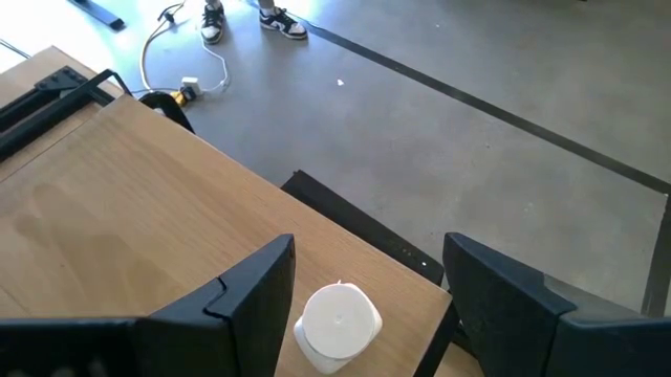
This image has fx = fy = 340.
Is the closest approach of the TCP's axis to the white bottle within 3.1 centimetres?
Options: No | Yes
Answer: No
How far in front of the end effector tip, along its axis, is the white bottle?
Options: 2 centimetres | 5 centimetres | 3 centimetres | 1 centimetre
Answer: 5 centimetres
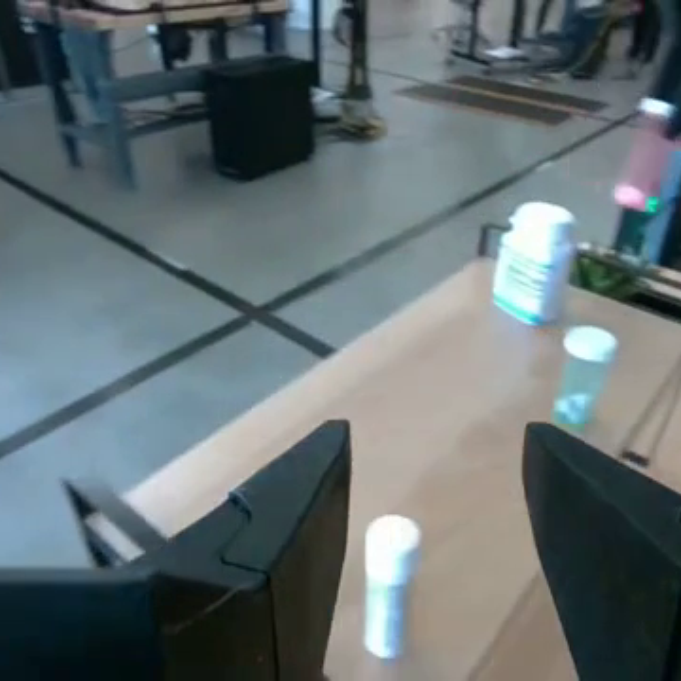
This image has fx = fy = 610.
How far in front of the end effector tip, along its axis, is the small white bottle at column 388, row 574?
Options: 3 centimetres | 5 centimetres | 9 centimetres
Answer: 9 centimetres
